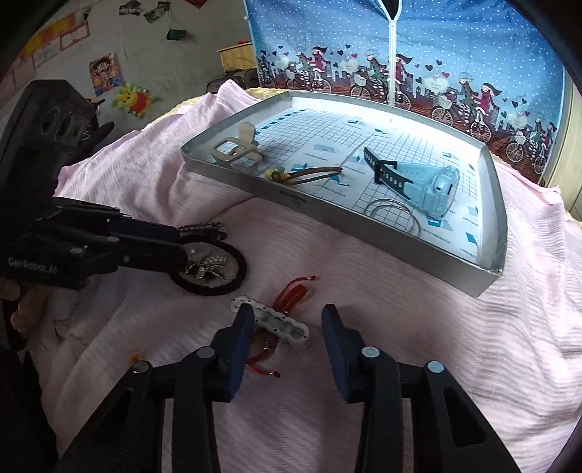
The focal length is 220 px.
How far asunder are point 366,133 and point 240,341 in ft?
0.957

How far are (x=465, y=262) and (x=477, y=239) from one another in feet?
0.238

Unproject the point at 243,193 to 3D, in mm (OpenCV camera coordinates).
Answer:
(-43, -59, 210)

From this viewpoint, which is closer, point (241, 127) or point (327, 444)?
point (327, 444)

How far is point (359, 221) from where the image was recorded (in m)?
0.145

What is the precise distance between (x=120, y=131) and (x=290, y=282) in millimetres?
2149

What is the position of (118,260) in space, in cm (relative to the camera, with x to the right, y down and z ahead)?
(-9.1, 0.3, 9.5)

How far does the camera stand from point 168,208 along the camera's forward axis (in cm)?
21.4

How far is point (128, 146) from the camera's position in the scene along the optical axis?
0.270 meters

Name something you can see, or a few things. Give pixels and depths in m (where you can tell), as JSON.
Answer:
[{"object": "red cord", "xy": [294, 289]}, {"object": "black ring", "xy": [241, 269]}, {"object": "white perforated clip", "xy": [276, 321], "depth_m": 0.124}, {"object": "tray", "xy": [363, 233], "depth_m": 0.152}, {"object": "blue printed fabric wardrobe", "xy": [436, 54]}]

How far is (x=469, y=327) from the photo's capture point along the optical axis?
10.4 centimetres

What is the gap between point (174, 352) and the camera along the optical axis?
0.103m

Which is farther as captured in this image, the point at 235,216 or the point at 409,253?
the point at 235,216

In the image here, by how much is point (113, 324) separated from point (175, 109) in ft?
2.253

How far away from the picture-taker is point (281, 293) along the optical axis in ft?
0.471

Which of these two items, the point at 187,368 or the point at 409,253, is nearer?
the point at 187,368

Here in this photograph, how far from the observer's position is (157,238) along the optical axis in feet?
0.473

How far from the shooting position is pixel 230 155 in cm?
21.6
